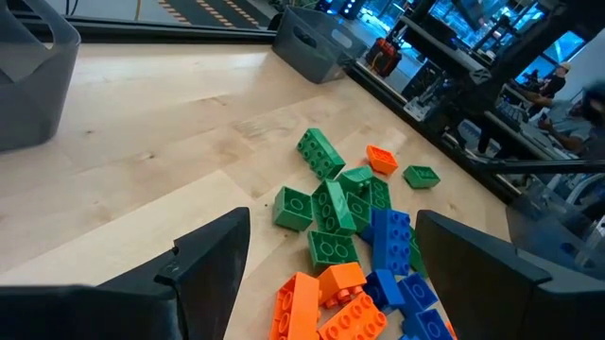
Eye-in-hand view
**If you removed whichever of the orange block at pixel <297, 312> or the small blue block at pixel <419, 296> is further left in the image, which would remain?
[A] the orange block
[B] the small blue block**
B

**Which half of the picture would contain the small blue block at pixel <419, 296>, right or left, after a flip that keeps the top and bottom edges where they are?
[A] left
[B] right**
A

